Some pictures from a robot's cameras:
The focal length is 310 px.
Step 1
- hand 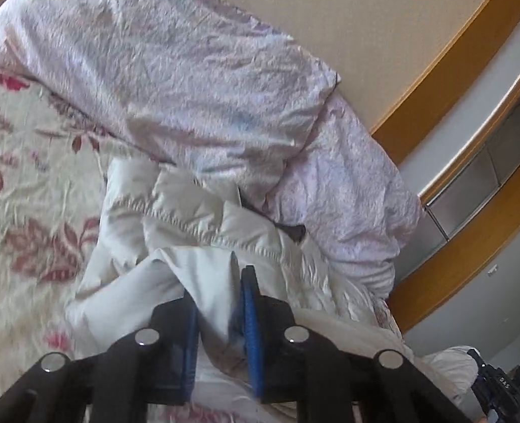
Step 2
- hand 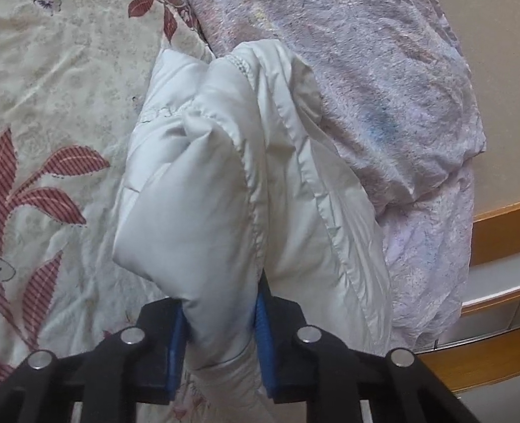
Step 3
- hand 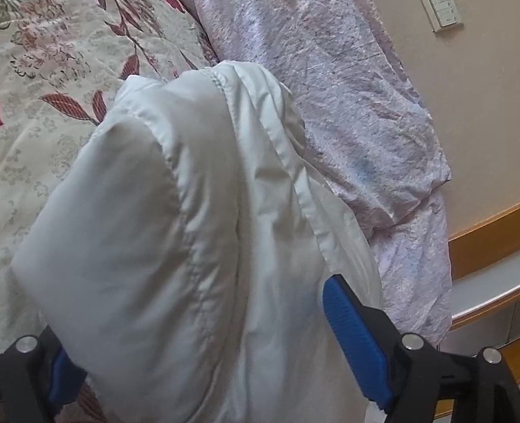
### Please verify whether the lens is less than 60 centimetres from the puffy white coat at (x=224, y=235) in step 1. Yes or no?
yes

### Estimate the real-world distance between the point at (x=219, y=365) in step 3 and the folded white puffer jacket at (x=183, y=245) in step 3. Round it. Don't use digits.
four centimetres

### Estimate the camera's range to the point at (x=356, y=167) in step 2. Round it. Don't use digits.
thirty-four centimetres

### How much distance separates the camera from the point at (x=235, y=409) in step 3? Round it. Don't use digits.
ten centimetres

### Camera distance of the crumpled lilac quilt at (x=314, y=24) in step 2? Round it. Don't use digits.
twenty-eight centimetres

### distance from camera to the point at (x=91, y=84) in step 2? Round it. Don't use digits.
thirteen centimetres

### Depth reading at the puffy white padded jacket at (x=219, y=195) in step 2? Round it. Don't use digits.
ten centimetres

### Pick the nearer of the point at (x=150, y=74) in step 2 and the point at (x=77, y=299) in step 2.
the point at (x=77, y=299) in step 2

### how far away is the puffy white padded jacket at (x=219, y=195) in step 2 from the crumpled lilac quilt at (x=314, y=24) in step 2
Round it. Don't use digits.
twenty-seven centimetres

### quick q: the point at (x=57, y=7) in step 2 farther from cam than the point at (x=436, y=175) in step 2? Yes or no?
no

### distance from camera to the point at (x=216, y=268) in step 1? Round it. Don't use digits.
eleven centimetres

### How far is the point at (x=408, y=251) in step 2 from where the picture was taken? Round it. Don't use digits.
forty-eight centimetres

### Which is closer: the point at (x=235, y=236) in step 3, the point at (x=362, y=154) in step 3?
the point at (x=235, y=236) in step 3

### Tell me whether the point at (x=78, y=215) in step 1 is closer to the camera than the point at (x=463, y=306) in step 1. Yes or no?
yes

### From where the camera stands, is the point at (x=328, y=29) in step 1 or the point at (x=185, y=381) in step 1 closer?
the point at (x=185, y=381) in step 1

